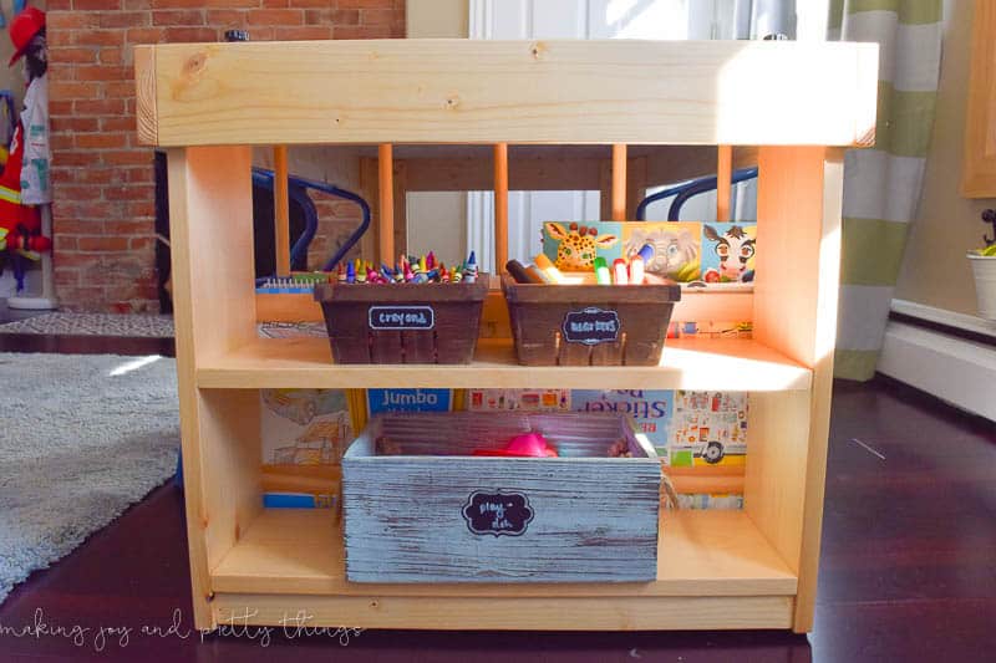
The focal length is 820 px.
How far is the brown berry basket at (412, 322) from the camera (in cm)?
86.5
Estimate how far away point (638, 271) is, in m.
0.925
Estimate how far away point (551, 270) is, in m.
0.971
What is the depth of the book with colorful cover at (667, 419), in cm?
109.7
